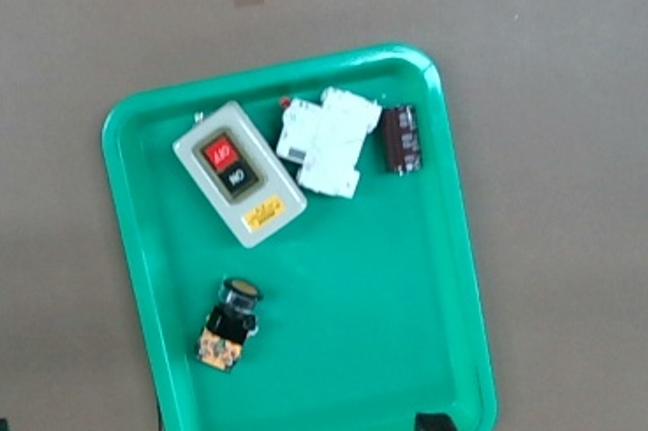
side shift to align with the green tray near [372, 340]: right by 10.3 cm
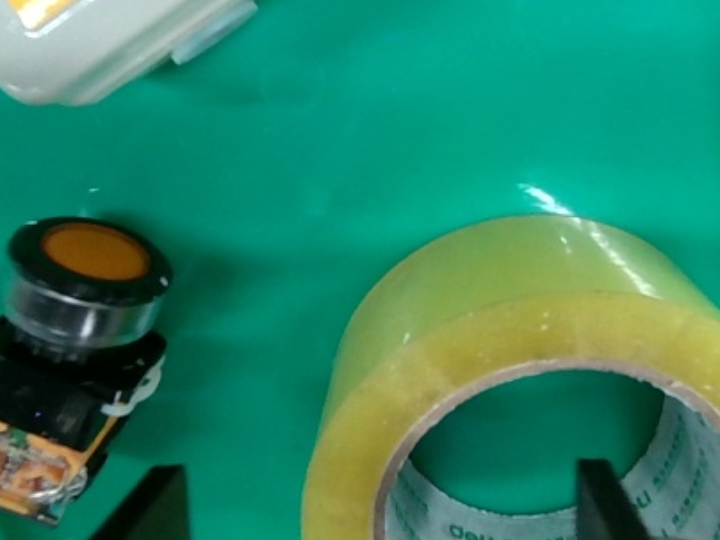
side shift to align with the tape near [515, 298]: right by 2.7 cm
